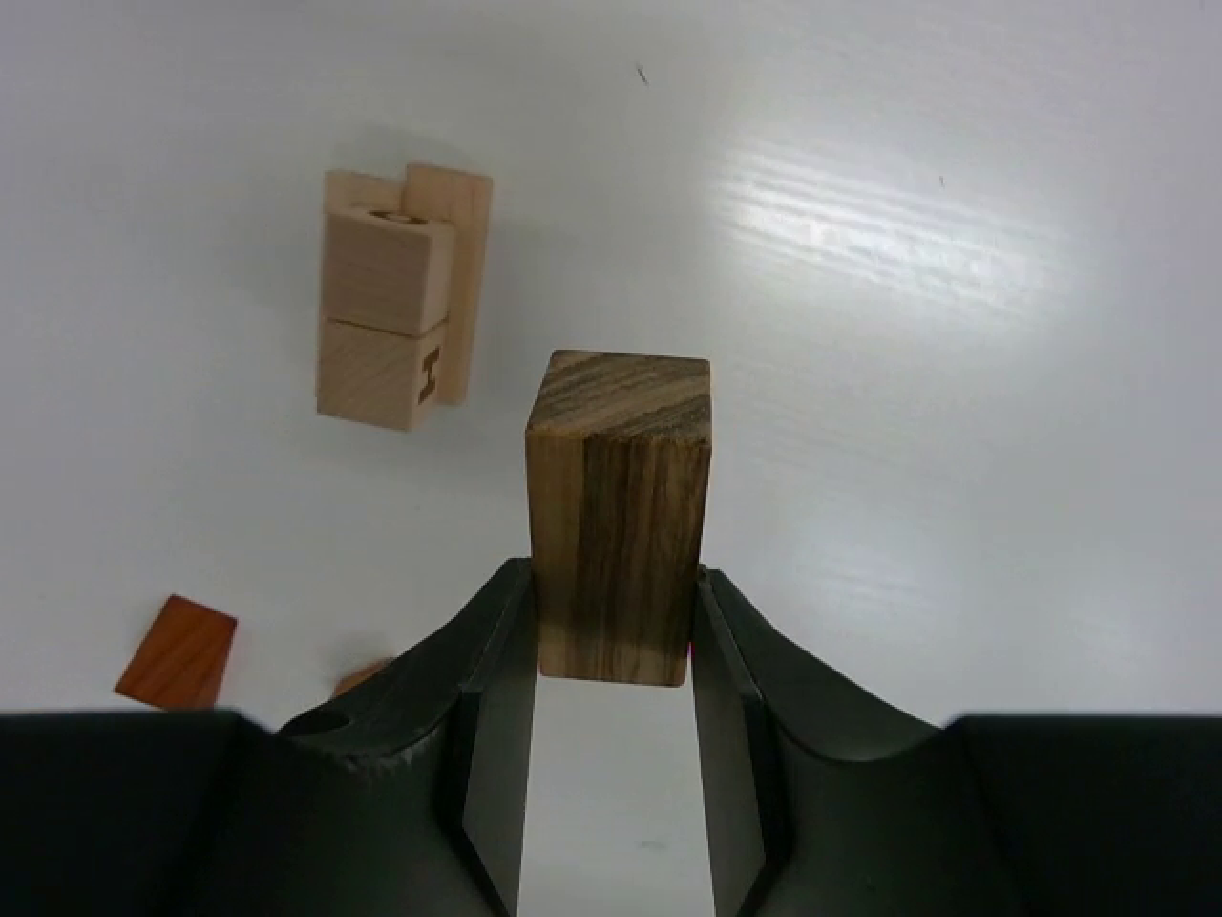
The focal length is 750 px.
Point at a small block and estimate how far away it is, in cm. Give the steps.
Pixel: (176, 669)
Endpoints: (141, 642), (221, 673)
Span in the image = √((221 − 141)² + (673 − 642)²) = 86 px
Physical span ≈ 3.3 cm
Depth = focal length × physical span / span in the image = 750 × 3.3 / 86 = 28.8 cm
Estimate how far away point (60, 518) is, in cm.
29.6
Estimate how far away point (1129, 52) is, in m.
0.22
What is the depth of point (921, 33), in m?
0.22
